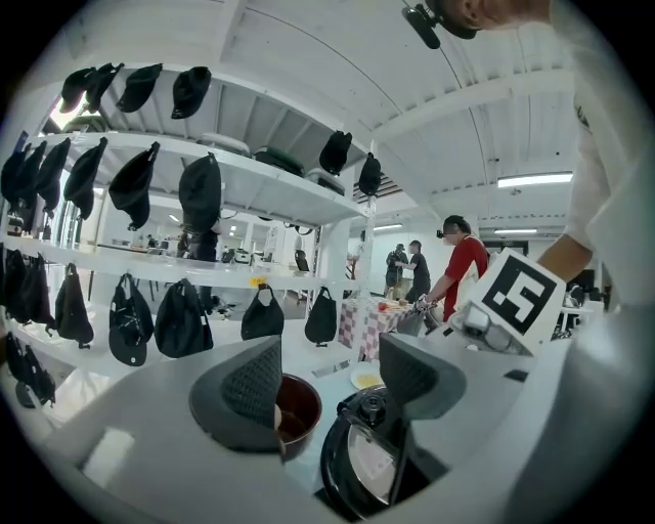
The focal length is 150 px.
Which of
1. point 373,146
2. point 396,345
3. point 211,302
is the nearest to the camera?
point 396,345

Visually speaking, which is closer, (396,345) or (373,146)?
(396,345)

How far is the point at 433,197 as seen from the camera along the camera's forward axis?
282.9cm

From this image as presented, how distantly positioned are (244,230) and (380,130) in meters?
5.17

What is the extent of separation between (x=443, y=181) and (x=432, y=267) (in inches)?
85.99

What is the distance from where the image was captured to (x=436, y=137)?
4.882ft

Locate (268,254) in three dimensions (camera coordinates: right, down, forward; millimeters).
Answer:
(-1957, -184, 4730)

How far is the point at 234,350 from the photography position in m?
0.06

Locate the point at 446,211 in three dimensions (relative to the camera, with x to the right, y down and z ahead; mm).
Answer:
(2989, -1253, 3325)

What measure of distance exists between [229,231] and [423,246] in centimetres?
615.5

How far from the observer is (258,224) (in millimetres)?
5227

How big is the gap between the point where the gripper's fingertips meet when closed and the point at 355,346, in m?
0.89

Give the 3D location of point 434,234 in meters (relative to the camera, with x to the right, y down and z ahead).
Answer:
(2.823, -0.683, 3.703)

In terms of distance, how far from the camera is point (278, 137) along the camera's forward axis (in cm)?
82.4

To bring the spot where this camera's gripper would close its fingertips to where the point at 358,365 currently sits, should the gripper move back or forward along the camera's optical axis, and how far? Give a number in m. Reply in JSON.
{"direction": "forward", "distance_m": 0.499}

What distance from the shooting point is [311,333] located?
63.2 centimetres

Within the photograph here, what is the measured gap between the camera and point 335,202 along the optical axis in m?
0.73

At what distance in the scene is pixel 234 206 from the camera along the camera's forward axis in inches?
37.03

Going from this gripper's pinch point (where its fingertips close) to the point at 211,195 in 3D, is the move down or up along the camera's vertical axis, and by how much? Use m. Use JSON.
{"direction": "up", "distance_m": 0.240}

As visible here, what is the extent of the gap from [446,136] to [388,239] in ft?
11.23

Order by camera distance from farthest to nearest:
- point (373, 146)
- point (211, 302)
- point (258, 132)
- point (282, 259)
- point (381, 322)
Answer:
1. point (282, 259)
2. point (211, 302)
3. point (381, 322)
4. point (373, 146)
5. point (258, 132)

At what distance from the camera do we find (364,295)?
0.87 meters

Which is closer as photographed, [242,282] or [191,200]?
[191,200]

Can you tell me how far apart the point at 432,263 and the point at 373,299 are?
2.92 m

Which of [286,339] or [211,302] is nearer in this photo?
[286,339]

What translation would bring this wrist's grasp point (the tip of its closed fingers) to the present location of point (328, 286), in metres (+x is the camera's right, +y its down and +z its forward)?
(-0.017, 0.065, 0.585)

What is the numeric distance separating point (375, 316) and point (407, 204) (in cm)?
327.8
